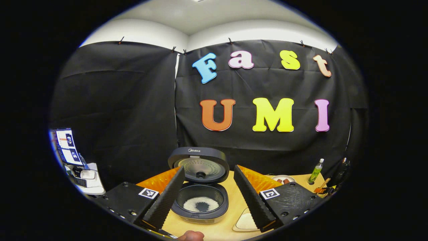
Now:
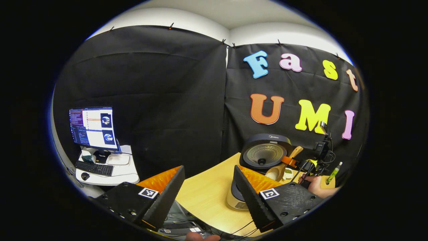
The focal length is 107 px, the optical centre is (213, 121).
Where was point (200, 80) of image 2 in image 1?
[147, 93]
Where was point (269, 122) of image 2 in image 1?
[222, 128]
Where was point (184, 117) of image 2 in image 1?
[135, 133]
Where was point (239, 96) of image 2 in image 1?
[189, 105]
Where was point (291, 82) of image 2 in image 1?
[242, 81]
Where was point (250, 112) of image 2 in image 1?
[202, 120]
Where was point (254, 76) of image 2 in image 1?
[203, 81]
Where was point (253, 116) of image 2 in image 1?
[205, 124]
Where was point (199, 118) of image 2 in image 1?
[151, 132]
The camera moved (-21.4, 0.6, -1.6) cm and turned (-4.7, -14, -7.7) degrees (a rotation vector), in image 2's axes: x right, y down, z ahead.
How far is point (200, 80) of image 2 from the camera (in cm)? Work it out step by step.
Match in image 1: (147, 93)
Lens distortion: too large to triangulate
Depth by eye ≈ 89.0 cm
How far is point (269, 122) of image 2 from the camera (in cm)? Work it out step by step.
Match in image 1: (222, 128)
Lens distortion: too large to triangulate
Depth by eye ≈ 87.7 cm
